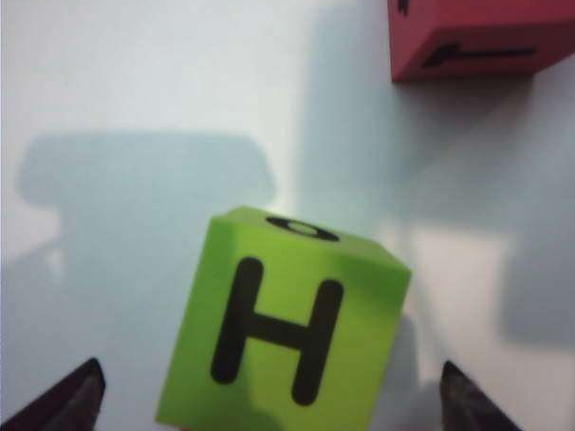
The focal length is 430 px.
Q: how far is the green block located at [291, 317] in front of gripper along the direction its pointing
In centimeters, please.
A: About 1.2 cm.
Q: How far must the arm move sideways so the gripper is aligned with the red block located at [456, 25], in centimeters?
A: 4.2 cm right.
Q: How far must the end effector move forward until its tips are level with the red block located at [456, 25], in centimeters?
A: About 4.3 cm.
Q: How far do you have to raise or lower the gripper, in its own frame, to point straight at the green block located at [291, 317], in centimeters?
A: 0.6 cm up.
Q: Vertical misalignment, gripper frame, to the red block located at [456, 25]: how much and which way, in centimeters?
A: 6.7 cm up.
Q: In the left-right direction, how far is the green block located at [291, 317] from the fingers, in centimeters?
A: 0.4 cm right.
